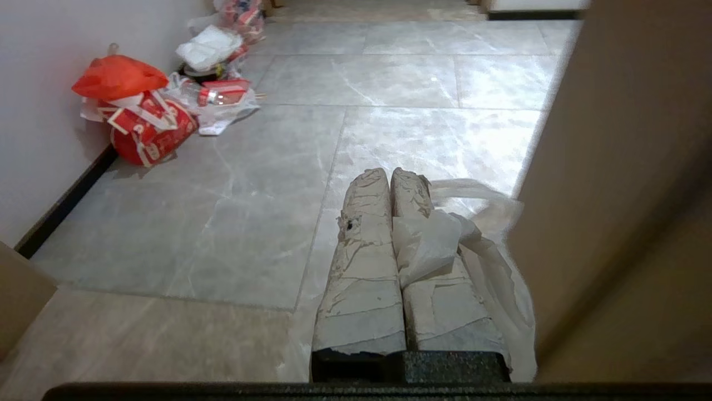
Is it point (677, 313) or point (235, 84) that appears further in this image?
point (235, 84)

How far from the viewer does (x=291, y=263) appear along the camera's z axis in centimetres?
90.0

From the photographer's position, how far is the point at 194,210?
1.044m

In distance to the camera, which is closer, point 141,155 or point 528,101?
point 141,155

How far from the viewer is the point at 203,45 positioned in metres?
1.475

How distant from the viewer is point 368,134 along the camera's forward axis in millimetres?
1230

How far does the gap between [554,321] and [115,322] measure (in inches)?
35.48

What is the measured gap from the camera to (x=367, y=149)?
1.176 meters

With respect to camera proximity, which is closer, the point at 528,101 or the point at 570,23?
the point at 528,101

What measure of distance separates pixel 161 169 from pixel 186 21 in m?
0.822

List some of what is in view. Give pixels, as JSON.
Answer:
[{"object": "trash bag", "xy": [439, 236]}]

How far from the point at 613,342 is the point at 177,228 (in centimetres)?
101.3

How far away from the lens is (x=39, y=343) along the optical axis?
0.797 m

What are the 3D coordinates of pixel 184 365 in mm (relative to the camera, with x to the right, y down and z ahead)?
(-361, 339, 747)

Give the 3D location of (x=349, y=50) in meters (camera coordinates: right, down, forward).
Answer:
(-0.039, -0.704, 1.663)

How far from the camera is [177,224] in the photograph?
1012mm

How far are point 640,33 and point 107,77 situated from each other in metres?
1.205

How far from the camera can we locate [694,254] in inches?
7.38
